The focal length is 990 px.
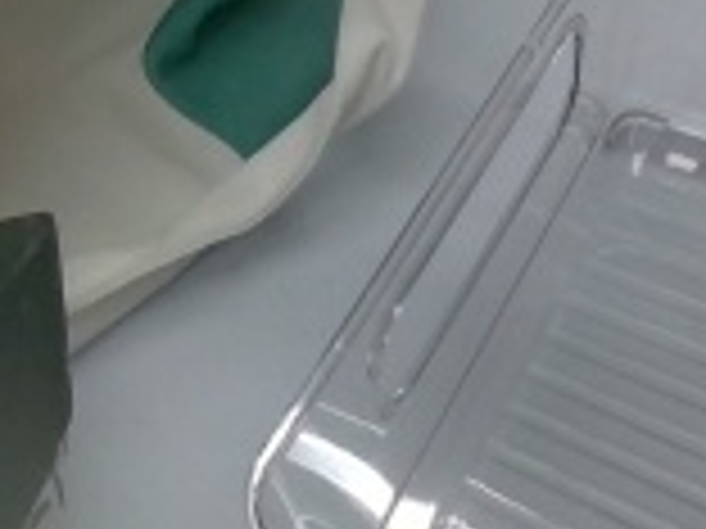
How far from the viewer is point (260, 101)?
0.25m

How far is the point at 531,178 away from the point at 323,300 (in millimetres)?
62

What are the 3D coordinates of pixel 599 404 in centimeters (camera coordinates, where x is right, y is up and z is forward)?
(5.4, -3.0, 21.7)

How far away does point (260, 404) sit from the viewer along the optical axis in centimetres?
22.7

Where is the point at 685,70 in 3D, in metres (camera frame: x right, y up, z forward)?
(0.091, 0.053, 0.265)

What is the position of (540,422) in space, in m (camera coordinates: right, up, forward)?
(0.041, -0.034, 0.216)

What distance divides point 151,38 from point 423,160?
77 millimetres

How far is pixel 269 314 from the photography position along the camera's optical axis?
0.24 metres

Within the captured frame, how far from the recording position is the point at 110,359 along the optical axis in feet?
0.78

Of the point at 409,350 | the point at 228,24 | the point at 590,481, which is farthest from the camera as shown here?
the point at 228,24

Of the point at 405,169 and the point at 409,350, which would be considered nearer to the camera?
the point at 409,350

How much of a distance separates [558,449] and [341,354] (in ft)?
0.17

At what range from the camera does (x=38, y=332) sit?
0.09m

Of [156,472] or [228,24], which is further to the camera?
[228,24]

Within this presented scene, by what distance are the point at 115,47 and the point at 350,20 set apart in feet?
0.21

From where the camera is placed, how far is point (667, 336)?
0.730ft

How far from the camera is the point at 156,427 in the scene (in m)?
0.23

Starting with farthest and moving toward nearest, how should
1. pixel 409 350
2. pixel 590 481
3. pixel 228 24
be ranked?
pixel 228 24
pixel 409 350
pixel 590 481

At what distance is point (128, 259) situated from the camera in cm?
23.4

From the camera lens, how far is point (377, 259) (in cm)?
24.3

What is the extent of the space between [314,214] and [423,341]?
1.81 inches

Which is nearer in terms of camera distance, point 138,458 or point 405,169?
point 138,458

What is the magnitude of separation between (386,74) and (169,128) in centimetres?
5.8
